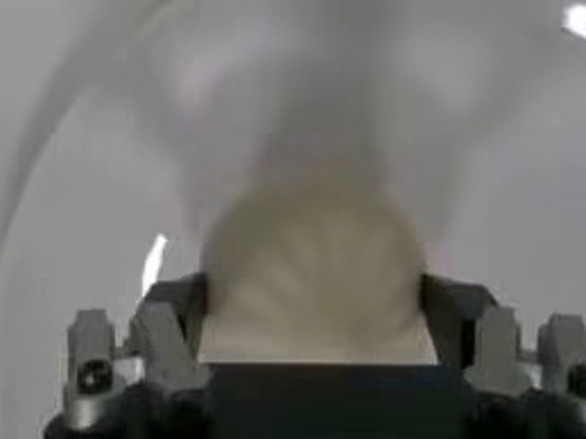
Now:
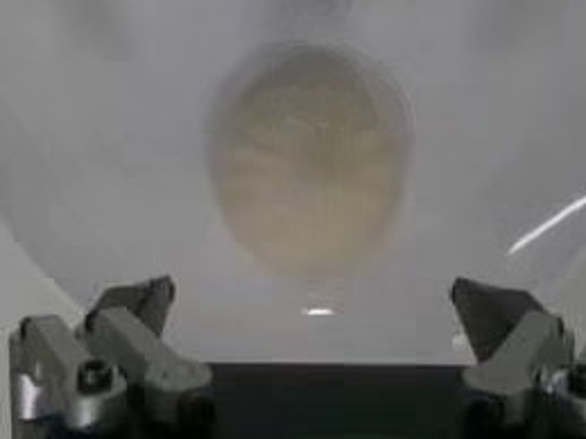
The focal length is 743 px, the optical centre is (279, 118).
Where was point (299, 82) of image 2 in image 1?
hidden
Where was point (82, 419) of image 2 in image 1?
on the gripper
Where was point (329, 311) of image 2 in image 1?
out of view
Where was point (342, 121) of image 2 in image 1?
out of view
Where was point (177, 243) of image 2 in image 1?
out of view
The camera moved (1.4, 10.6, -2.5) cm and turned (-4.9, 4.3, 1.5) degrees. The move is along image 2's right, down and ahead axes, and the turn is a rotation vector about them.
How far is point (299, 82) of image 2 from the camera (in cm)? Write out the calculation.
In image 1: hidden, so can't triangulate
Depth ≈ 32.5 cm
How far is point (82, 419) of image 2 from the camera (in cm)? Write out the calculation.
In image 1: it moves with the camera, so can't triangulate
Depth ≈ 14.1 cm
